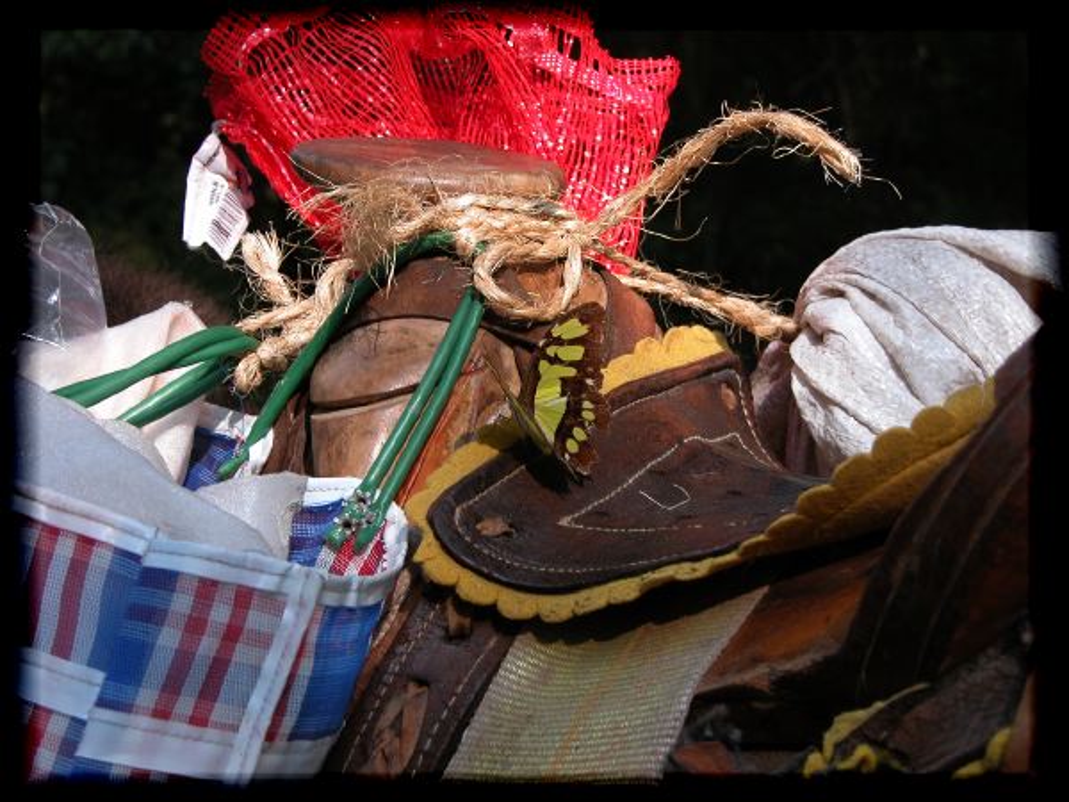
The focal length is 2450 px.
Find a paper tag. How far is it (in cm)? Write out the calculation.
Position in the image: (216, 198)
Endpoints: (214, 132), (216, 252)
Apparent size = sqrt((216 - 214)**2 + (252 - 132)**2) = 120 px
True size ~ 7.4 cm
Distance = focal length * true size / apparent size = 2450 * 7.4 / 120 = 151.1 cm
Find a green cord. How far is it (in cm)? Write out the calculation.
Position in the image: (417, 435)
Endpoints: (337, 548), (481, 303)
Apparent size = sqrt((481 - 337)**2 + (548 - 303)**2) = 284 px
True size ~ 15.0 cm
Distance = focal length * true size / apparent size = 2450 * 15.0 / 284 = 129.4 cm
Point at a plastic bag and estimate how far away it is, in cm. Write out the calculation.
Position in the image: (63, 278)
Endpoints: (56, 205), (68, 341)
Apparent size = sqrt((68 - 56)**2 + (341 - 205)**2) = 137 px
True size ~ 7.8 cm
Distance = focal length * true size / apparent size = 2450 * 7.8 / 137 = 139.5 cm
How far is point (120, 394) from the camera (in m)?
1.377
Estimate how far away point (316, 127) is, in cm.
150.2
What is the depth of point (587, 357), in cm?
128.0
